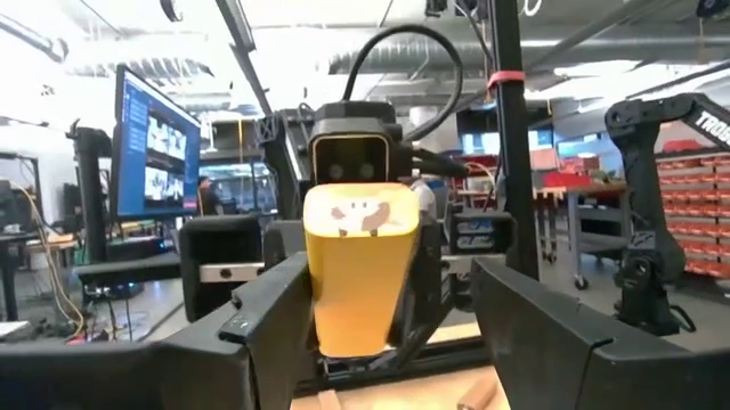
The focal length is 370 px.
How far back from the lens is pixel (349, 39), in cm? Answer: 419.8 cm
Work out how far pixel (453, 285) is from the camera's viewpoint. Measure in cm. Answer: 21.7 cm
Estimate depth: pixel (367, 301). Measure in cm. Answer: 10.2 cm
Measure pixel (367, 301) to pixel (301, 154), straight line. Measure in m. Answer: 0.343 m
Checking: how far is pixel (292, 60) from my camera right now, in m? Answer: 4.244 m
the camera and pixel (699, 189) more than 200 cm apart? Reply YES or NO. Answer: YES
